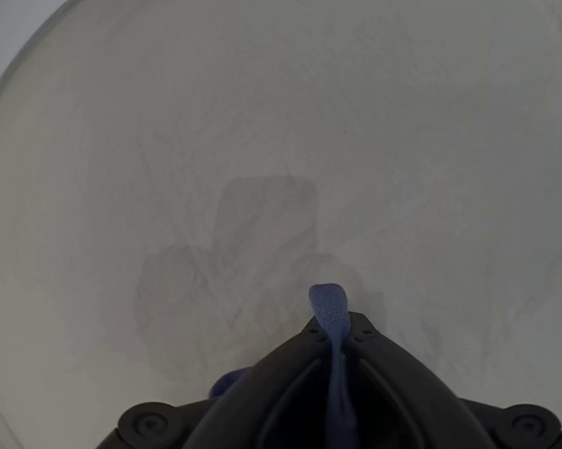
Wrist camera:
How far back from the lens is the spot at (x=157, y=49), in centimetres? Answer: 17 cm.
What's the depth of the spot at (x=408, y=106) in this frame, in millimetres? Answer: 122 mm.
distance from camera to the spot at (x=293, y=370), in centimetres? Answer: 8 cm.
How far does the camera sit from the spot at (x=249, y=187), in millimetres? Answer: 129 mm.
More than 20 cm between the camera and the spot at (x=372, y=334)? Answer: No.
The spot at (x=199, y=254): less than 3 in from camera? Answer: No.
